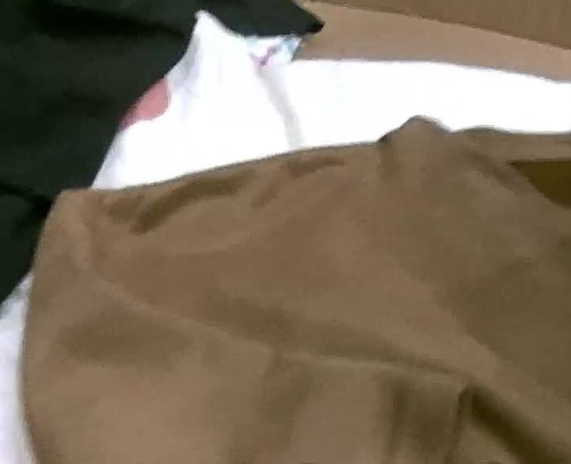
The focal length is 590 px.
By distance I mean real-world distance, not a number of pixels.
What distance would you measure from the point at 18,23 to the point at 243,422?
225mm

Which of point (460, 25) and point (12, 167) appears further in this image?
point (460, 25)

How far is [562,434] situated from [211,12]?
1.150 feet

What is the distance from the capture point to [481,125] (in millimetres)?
321

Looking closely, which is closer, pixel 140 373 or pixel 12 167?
pixel 140 373

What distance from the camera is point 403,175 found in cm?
27.0

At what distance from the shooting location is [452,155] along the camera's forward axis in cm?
27.5

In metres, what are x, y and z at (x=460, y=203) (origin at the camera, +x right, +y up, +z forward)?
(0.078, 0.014, 0.257)

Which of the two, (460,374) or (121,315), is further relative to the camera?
(121,315)

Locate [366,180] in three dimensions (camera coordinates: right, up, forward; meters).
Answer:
(0.037, 0.024, 0.271)

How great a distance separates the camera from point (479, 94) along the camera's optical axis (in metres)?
0.346

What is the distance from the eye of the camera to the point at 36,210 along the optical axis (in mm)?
254

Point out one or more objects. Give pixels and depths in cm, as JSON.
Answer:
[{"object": "brown cotton T-shirt", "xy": [326, 296], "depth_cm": 22.4}]

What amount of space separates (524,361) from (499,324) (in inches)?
0.72

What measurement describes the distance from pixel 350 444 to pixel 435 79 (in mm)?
255

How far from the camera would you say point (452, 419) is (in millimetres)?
185

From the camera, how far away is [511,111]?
33.2 cm

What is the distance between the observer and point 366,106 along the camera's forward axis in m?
0.335
